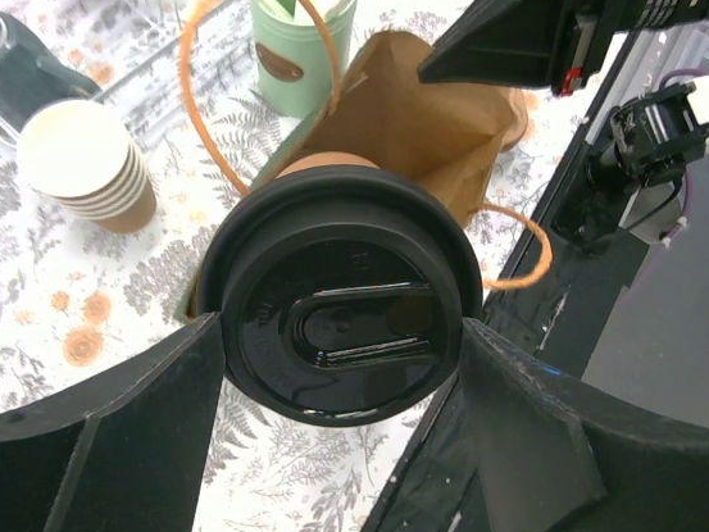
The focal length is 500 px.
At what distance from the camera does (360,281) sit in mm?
141

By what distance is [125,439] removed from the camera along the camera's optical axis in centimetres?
8.2

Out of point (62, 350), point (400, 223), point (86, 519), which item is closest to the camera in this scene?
point (86, 519)

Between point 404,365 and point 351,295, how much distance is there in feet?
0.090

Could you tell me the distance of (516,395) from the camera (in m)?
0.100

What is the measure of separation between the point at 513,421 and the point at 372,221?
0.061m

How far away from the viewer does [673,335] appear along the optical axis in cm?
58.2

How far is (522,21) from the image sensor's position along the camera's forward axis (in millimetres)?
284

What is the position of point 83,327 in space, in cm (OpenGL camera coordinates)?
(-27.9, -6.4, -51.0)

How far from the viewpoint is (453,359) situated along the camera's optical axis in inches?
5.82

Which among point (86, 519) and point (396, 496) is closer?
point (86, 519)

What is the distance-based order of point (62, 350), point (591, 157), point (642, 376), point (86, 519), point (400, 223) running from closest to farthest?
1. point (86, 519)
2. point (400, 223)
3. point (62, 350)
4. point (642, 376)
5. point (591, 157)

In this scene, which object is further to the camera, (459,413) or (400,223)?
(459,413)

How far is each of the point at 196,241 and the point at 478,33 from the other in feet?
1.210

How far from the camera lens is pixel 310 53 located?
19.34 inches

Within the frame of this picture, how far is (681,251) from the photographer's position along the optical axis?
0.612 metres

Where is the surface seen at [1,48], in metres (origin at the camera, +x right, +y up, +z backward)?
(-0.317, 0.196, -0.441)

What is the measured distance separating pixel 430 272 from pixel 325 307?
0.031m

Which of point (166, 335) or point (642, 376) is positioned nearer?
point (166, 335)

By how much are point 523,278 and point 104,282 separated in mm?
453

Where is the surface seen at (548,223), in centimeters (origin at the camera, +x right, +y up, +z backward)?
(23.0, 5.0, -60.1)

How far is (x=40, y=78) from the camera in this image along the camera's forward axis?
0.479 meters

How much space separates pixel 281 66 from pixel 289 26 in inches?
2.37
